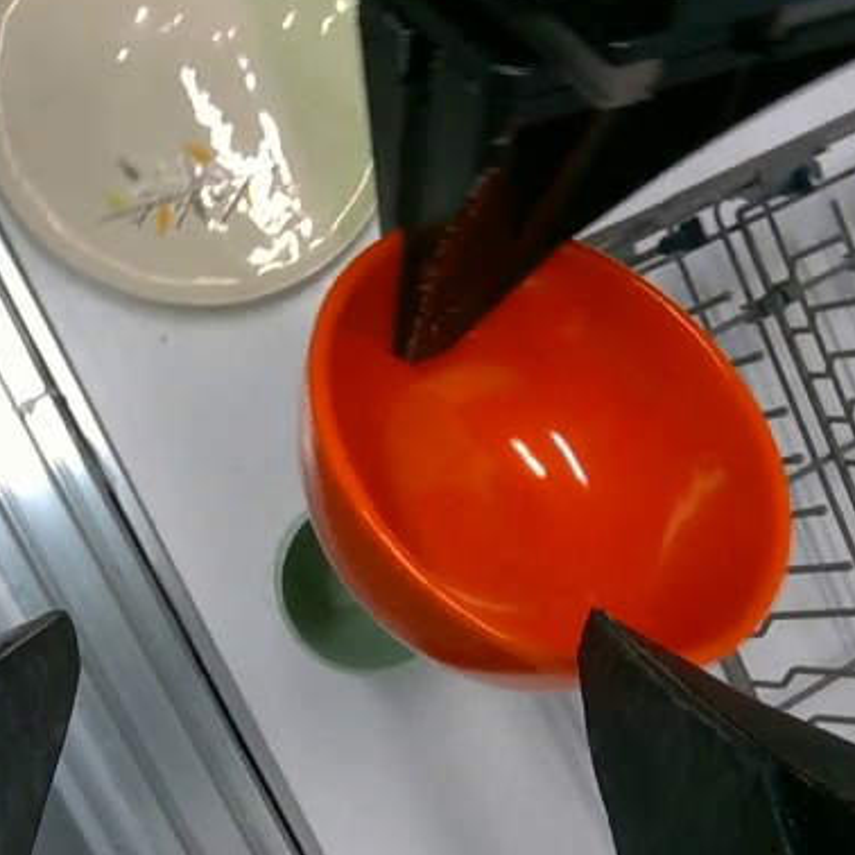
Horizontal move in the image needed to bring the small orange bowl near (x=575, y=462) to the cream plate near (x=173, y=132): left.
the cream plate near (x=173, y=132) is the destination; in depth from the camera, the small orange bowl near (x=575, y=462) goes farther
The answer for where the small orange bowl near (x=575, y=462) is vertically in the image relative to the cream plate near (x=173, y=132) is down.
